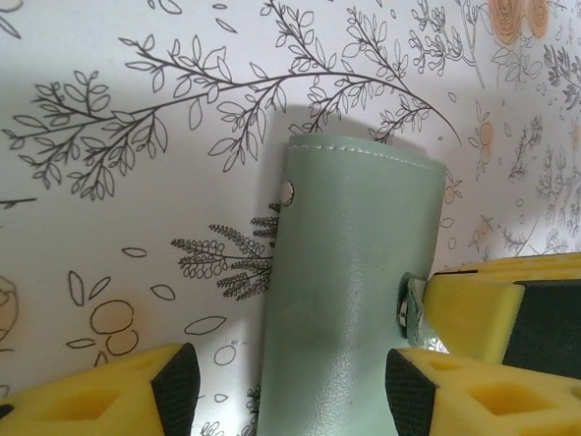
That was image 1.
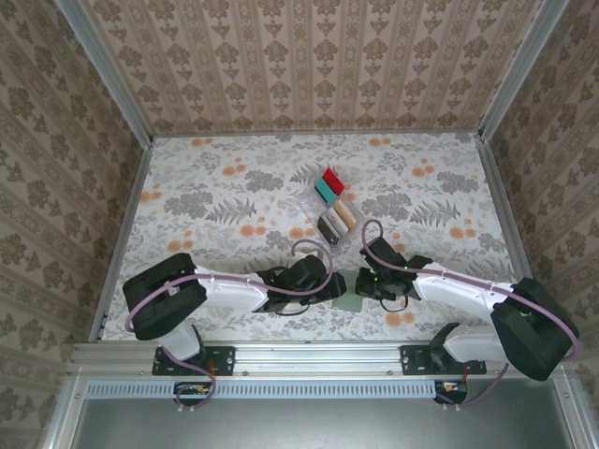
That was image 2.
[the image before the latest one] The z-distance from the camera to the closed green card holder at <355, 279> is eleven centimetres.
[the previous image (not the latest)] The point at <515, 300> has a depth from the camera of ten centimetres.
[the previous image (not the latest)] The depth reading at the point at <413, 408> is eight centimetres.
